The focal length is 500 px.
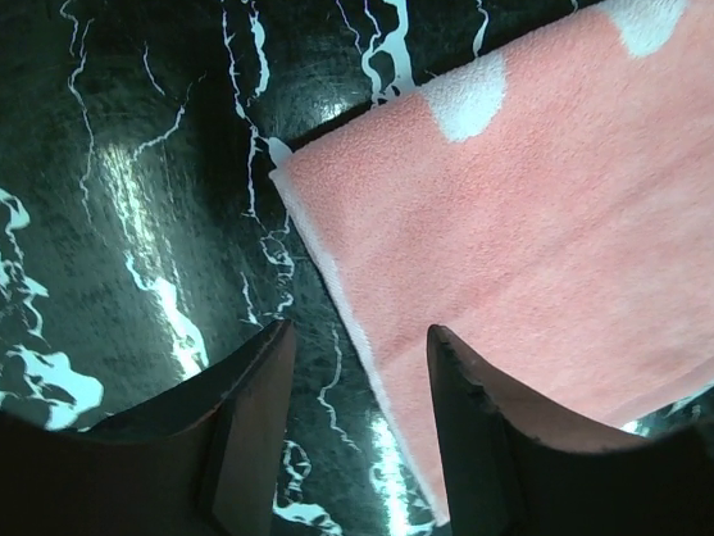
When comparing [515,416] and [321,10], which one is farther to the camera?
[321,10]

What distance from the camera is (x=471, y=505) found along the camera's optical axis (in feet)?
0.295

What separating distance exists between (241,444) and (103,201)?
0.134 metres

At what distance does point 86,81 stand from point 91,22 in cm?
1.9

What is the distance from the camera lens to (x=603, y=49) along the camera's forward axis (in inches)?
7.68

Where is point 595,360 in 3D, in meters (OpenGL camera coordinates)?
(0.132, -0.051, -0.271)

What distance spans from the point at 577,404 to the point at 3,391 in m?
0.281

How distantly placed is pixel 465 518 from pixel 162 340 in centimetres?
15.8

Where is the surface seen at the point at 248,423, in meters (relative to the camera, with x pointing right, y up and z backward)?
(-0.020, -0.029, -0.093)

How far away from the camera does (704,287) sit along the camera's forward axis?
0.891 ft

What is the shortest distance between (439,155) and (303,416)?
0.141 m

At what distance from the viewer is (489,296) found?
23.6 cm

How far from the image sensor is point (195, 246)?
20.2 centimetres

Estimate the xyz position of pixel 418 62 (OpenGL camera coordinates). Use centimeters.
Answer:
(2.4, 8.1, -19.7)

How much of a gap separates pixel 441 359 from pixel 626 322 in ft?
0.611

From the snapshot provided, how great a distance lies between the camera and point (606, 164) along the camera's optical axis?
0.224 meters

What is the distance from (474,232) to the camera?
0.723 feet

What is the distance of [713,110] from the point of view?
225 millimetres

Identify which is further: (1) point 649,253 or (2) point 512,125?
(1) point 649,253

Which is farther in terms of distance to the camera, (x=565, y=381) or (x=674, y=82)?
(x=565, y=381)

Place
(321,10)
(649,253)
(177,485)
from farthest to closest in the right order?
1. (649,253)
2. (321,10)
3. (177,485)

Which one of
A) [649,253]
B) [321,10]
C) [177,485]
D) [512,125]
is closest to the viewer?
[177,485]

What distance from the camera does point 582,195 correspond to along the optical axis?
0.746 feet
